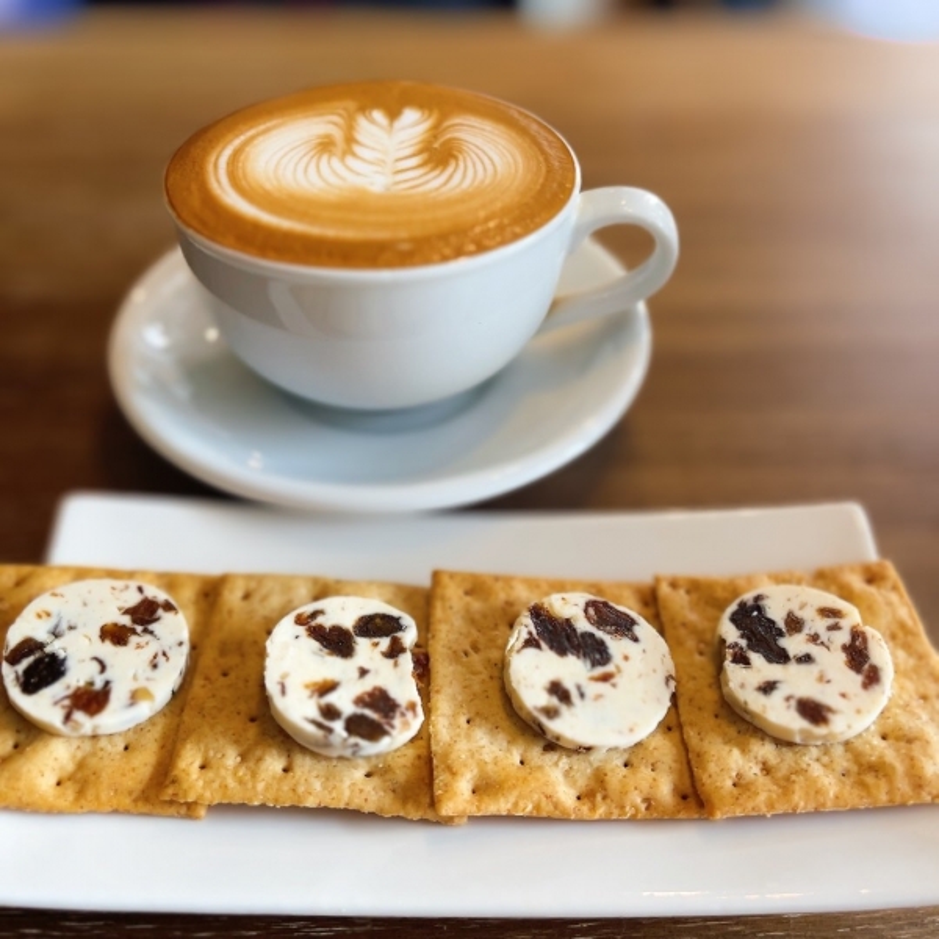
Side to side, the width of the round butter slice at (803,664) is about 3.4 centimetres.
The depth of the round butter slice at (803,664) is 31.7 centimetres.
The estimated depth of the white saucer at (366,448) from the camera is 39.0 centimetres.
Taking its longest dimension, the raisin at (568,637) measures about 2.1 centimetres.
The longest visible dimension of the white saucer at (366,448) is 13.7 centimetres.
